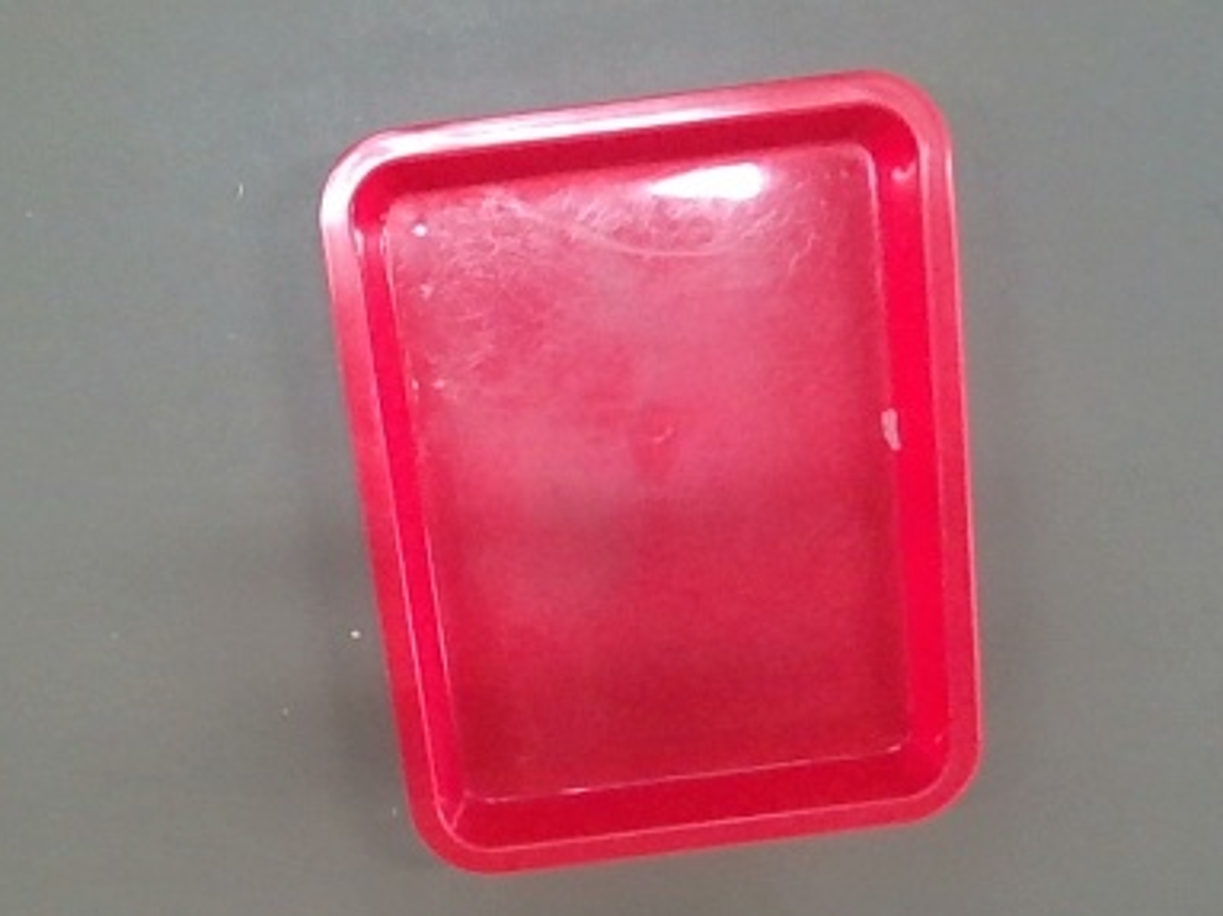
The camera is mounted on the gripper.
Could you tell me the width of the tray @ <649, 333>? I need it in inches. 10.3 in
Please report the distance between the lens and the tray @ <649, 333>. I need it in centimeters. Approximately 54.9 cm.
